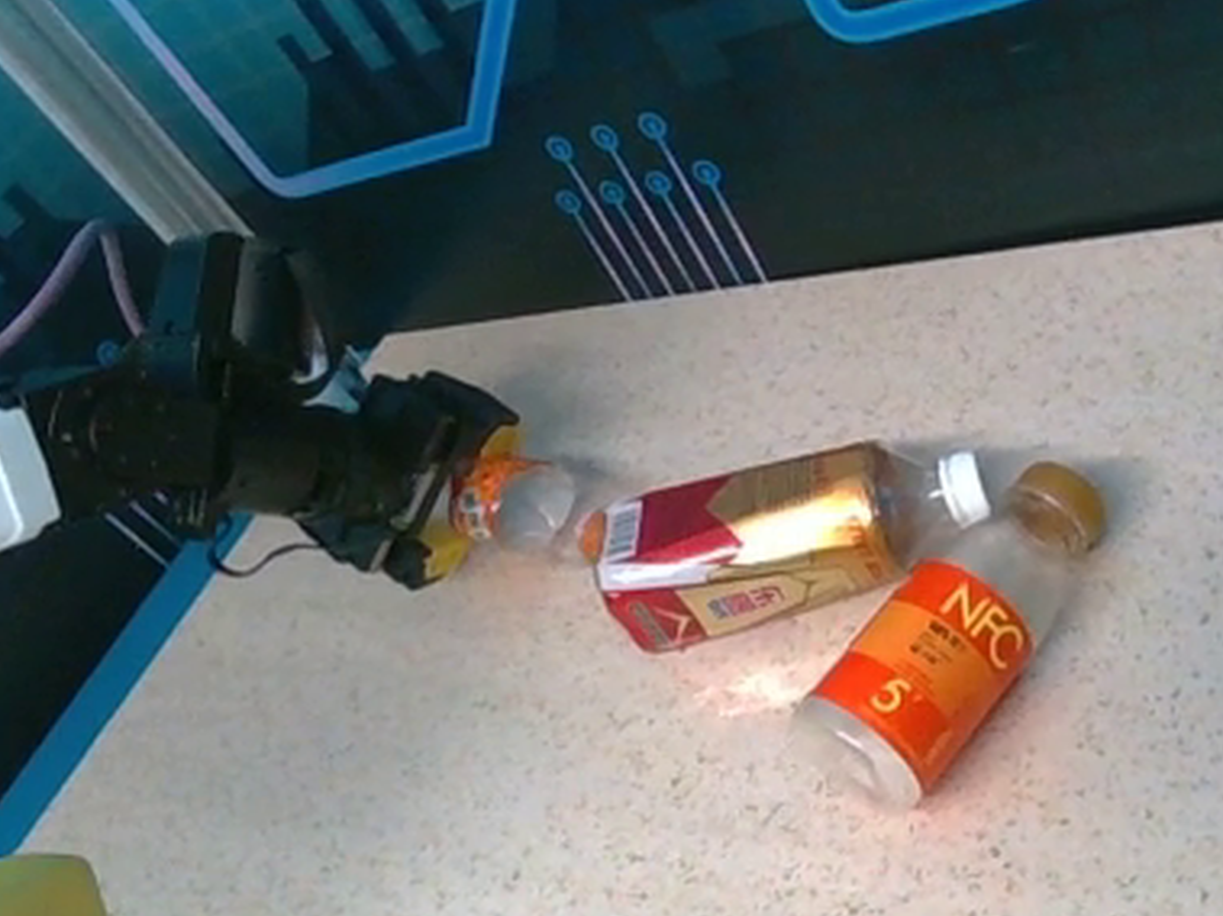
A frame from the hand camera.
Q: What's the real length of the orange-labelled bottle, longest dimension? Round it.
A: 16 cm
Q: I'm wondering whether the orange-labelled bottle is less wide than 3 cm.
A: No
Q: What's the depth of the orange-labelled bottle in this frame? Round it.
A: 48 cm
